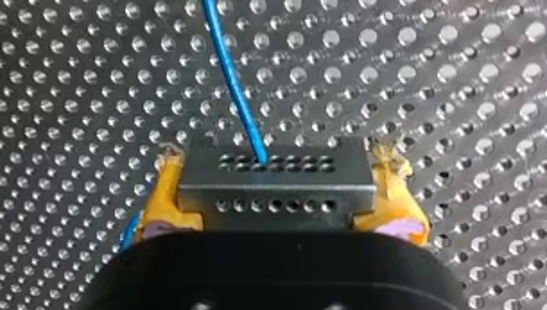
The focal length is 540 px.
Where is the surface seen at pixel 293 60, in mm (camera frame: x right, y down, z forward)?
(11, -54, 302)

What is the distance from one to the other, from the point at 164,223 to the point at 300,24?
0.200 meters

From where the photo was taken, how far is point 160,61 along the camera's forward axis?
332mm

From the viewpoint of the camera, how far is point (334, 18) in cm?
28.5

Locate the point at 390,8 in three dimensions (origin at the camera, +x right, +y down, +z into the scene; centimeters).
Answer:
(6.0, -7.6, 27.5)

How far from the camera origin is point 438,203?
30.8 cm

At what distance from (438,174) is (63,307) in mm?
322

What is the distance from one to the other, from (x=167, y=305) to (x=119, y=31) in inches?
11.18

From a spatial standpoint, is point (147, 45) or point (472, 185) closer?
point (472, 185)

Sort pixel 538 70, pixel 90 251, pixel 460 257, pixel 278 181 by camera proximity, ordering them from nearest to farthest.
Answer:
pixel 278 181 < pixel 538 70 < pixel 460 257 < pixel 90 251

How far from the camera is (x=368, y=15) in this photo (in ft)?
0.916

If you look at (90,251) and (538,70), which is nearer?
(538,70)

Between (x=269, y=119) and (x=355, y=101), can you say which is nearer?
(x=355, y=101)

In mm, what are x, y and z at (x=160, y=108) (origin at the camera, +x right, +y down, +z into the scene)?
(-72, -30, 341)

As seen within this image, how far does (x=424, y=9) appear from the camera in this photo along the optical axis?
26.9cm

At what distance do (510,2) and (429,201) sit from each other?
0.379 ft

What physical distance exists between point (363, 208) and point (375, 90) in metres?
0.186

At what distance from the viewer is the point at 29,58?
35.7 cm

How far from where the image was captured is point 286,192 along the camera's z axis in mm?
117

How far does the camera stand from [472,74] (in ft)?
0.902

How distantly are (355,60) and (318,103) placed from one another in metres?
0.033

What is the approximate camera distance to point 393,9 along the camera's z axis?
0.274 meters

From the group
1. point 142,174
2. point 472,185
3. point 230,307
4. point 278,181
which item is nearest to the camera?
point 230,307
